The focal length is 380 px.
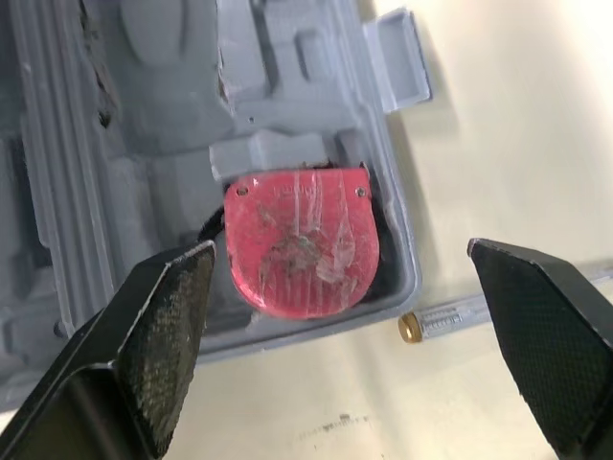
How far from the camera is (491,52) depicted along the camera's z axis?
0.618ft

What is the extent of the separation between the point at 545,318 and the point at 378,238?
94 mm

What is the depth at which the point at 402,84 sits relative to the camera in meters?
0.169

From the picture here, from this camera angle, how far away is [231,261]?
14.4 cm

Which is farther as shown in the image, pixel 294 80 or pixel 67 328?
pixel 294 80

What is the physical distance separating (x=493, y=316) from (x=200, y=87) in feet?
0.488

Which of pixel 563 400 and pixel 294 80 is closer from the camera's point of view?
pixel 563 400

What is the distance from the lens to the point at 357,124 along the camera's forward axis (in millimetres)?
170

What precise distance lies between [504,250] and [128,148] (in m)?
0.149

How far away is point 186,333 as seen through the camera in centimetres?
7.8

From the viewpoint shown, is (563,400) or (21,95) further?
(21,95)

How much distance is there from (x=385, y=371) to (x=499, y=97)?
145mm

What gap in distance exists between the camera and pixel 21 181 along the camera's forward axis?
150 mm

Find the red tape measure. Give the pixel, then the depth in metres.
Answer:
(302, 253), 0.147 metres

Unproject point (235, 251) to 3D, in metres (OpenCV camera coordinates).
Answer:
(-0.028, 0.008, 0.144)

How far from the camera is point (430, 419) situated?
0.171m

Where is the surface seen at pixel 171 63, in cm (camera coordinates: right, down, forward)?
(-6.2, -7.5, 16.8)

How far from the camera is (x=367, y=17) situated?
0.181 m
